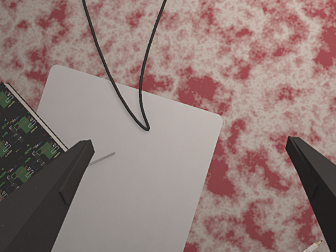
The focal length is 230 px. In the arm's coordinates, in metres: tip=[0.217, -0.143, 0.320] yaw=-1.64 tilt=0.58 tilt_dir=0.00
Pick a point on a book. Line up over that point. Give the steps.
Book: at (23, 142)
Going straight down, the gripper lands at: (199, 120)
Gap right in the image ≈ -0.278 m
Gap up in the image ≈ -0.027 m
Image right, in the arm's axes = (cos(yaw), sin(yaw)) = (cos(-1.64), sin(-1.64)) = (-0.069, -0.998)
Image up, in the arm's axes = (-sin(yaw), cos(yaw)) = (0.998, -0.069)
Move = gap right × image right + gap up × image up = -0.278 × (-0.069, -0.998) + (-0.027) × (0.998, -0.069) = (-0.008, 0.279) m
Target = tip + move = (0.217, -0.143) + (-0.008, 0.279) = (0.209, 0.136) m
Length of the move = √((-0.008)² + 0.279²) = 0.279 m
Lined up already (within 0.02 m)? 0.279 ≥ 0.02, so no
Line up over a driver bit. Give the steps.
Driver bit: at (102, 158)
Going straight down, the gripper lands at: (199, 120)
Gap right in the image ≈ -0.156 m
Gap up in the image ≈ -0.057 m
Image right, in the arm's axes = (cos(yaw), sin(yaw)) = (cos(-1.64), sin(-1.64)) = (-0.069, -0.998)
Image up, in the arm's axes = (-sin(yaw), cos(yaw)) = (0.998, -0.069)
Move = gap right × image right + gap up × image up = -0.156 × (-0.069, -0.998) + (-0.057) × (0.998, -0.069) = (-0.046, 0.160) m
Target = tip + move = (0.217, -0.143) + (-0.046, 0.160) = (0.171, 0.017) m
Length of the move = √((-0.046)² + 0.160²) = 0.166 m
Lined up already (within 0.02 m)? 0.166 ≥ 0.02, so no
